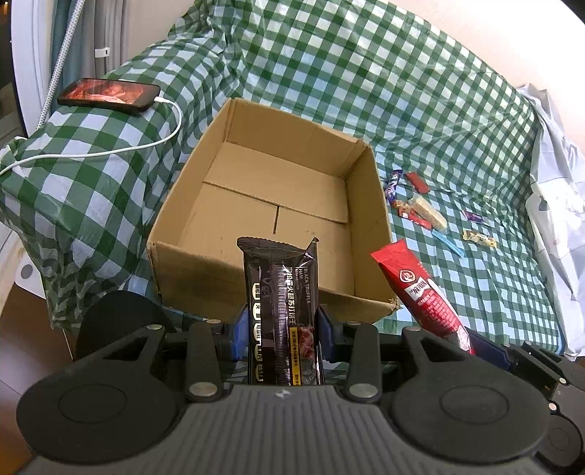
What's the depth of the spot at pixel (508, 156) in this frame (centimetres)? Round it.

71 centimetres

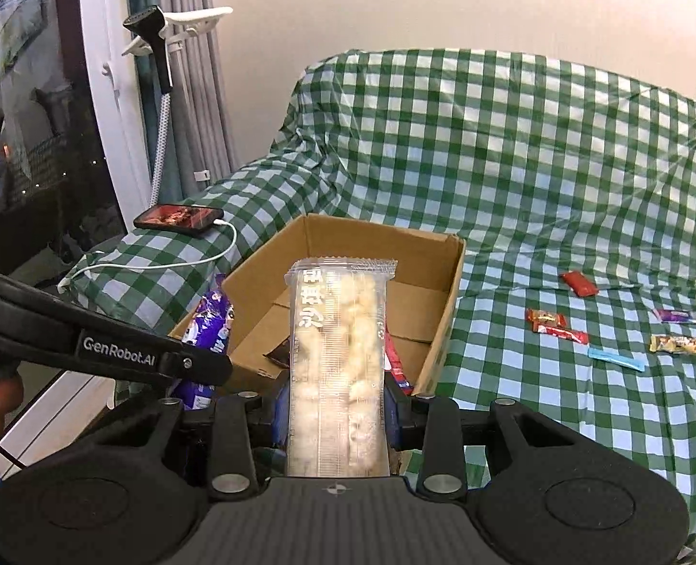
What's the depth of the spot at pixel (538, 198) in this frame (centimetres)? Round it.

68 centimetres

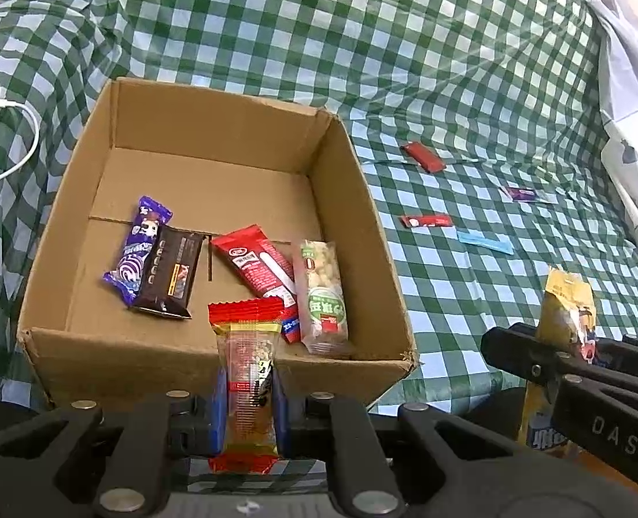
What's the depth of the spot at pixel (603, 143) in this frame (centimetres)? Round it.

97 centimetres

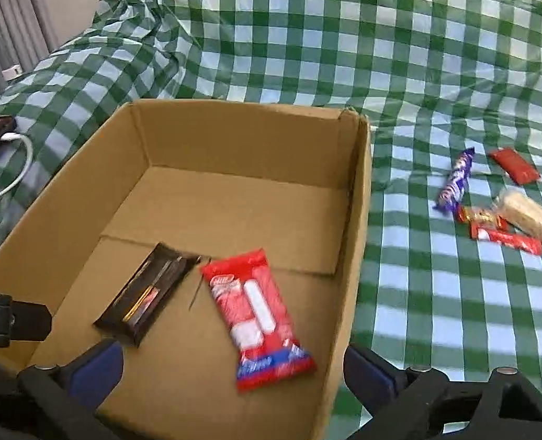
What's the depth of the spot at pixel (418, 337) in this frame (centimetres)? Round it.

33 centimetres

